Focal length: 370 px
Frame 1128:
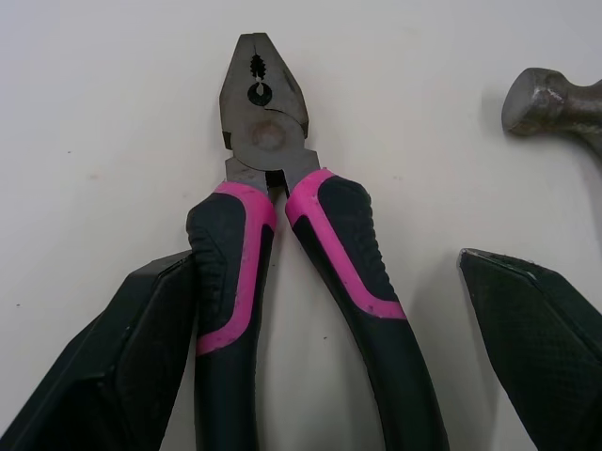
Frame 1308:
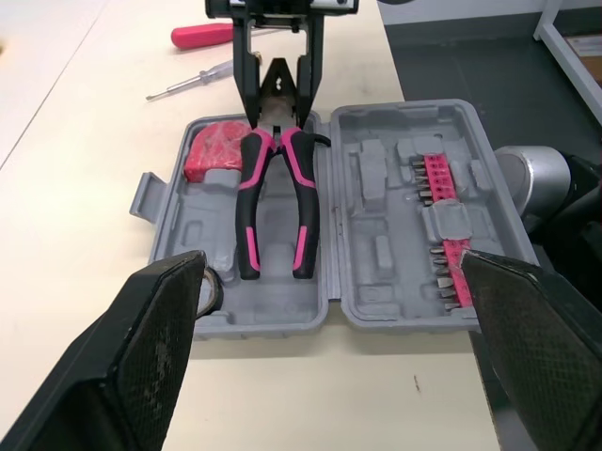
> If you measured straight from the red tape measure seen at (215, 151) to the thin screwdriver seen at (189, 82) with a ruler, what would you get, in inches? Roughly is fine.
6 in
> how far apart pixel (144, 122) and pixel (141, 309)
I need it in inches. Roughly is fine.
14 in
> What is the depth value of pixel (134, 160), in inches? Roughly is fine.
13 in
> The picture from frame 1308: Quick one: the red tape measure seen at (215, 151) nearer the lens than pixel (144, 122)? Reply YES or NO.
YES
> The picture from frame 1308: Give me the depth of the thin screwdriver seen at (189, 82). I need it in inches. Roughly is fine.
16 in
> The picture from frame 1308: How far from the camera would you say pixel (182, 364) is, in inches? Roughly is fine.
3 in
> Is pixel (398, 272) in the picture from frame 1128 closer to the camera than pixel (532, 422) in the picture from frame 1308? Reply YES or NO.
NO
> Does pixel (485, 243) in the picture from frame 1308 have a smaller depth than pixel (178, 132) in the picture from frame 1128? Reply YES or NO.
NO
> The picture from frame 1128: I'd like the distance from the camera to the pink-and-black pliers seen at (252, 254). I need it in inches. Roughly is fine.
3 in
